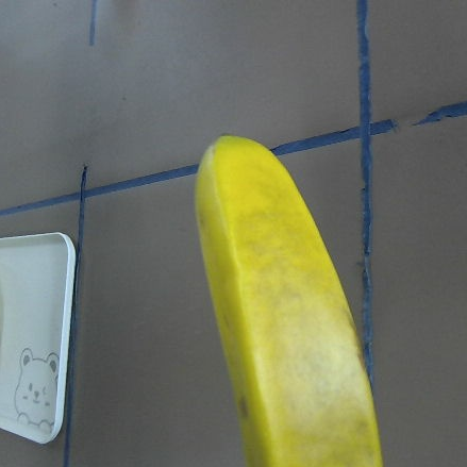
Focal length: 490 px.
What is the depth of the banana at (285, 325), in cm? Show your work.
True size: about 3.7 cm
Edge pixels: (222, 339), (350, 312)
Apparent size = sqrt((350 - 222)^2 + (339 - 312)^2) = 131 px
Depth = focal length * true size / apparent size = 490 * 3.7 / 131 = 13.8 cm
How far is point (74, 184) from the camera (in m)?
0.652
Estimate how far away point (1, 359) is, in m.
0.716
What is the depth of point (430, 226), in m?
0.362
